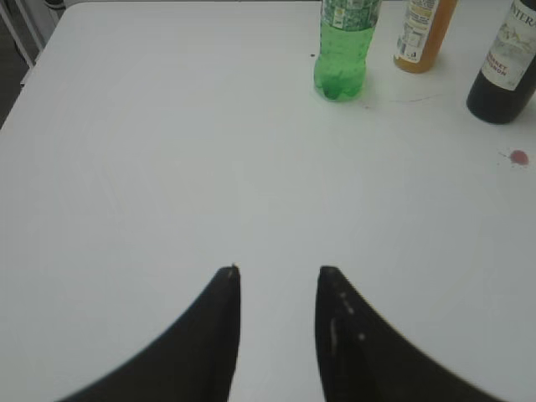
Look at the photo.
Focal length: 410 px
Question: If the bottle located at (348, 21) were slid right in the camera's view with the gripper held still, would the two get closer?
Answer: No

Question: Would shifting the gripper to the left, as the camera sees it, shrink its sideways misalignment with the bottle located at (348, 21)?
Answer: No

